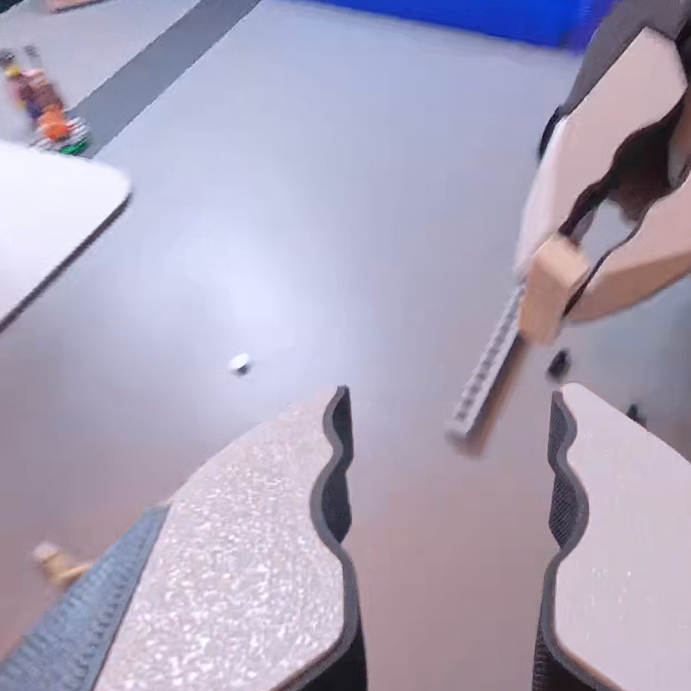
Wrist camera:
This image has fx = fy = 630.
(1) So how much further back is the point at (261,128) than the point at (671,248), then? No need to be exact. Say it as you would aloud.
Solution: twenty-seven centimetres
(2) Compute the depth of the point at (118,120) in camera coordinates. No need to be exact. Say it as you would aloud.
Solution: forty-eight centimetres
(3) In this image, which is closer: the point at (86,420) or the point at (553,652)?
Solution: the point at (553,652)
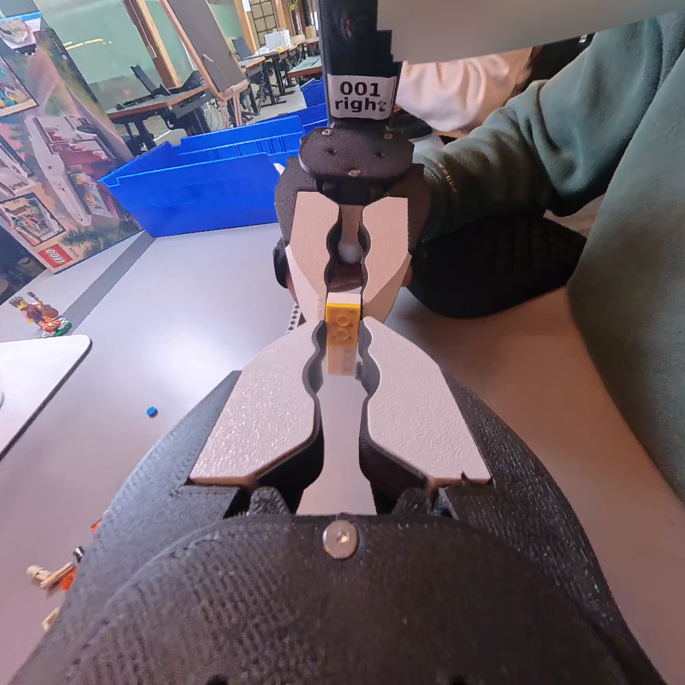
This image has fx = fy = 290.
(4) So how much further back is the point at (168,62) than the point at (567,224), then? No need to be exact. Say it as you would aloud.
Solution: three hundred sixty-three centimetres
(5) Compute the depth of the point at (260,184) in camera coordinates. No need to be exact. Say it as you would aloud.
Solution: forty-three centimetres
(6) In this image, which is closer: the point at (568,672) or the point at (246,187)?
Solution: the point at (568,672)
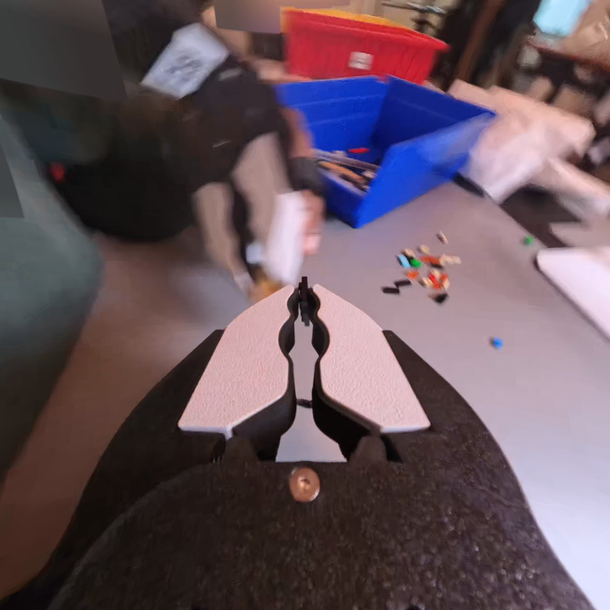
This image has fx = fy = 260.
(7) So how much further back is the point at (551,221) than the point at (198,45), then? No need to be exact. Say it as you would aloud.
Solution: twenty-five centimetres
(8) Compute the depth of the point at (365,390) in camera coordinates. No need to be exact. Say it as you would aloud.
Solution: seven centimetres
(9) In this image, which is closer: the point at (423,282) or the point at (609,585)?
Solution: the point at (609,585)
